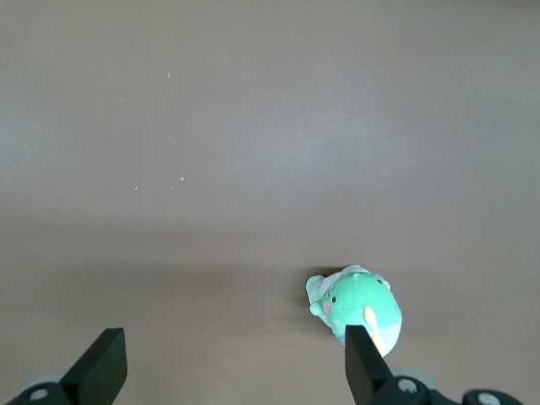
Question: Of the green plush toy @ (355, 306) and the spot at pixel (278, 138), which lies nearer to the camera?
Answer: the green plush toy @ (355, 306)

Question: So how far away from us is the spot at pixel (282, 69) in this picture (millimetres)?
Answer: 635 millimeters

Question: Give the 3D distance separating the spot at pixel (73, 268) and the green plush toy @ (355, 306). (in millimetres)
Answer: 483 millimeters

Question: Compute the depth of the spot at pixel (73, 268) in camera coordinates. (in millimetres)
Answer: 645 millimeters

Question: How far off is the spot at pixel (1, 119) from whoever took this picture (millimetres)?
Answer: 623 millimeters

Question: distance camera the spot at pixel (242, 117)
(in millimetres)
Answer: 638 millimeters

